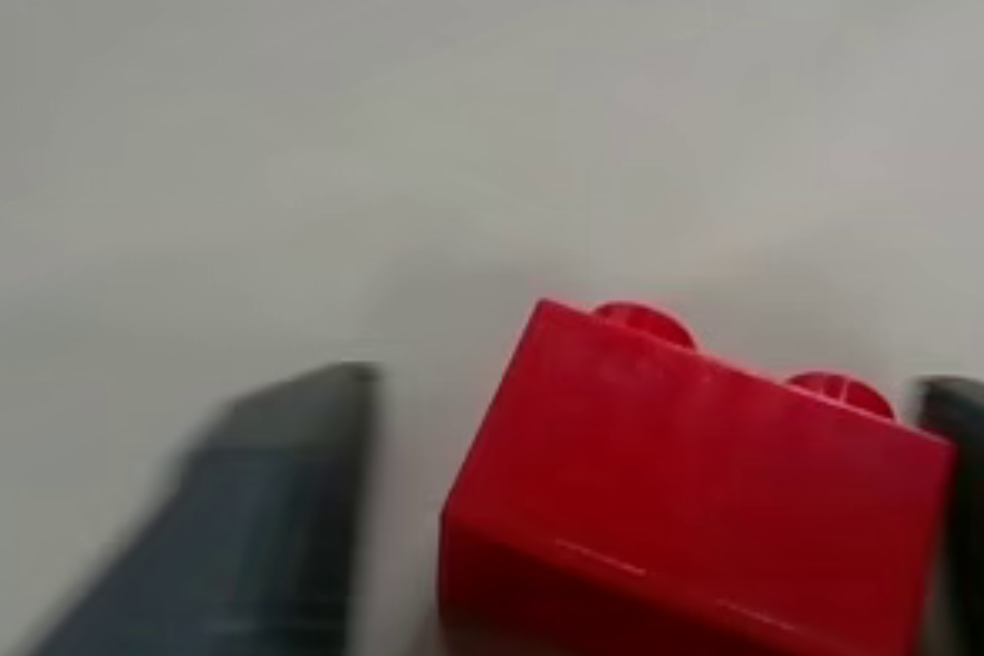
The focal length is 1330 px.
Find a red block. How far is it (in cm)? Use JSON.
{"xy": [694, 520], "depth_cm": 8.8}
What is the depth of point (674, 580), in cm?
8.6
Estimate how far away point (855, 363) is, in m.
0.111
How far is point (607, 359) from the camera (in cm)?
9.4
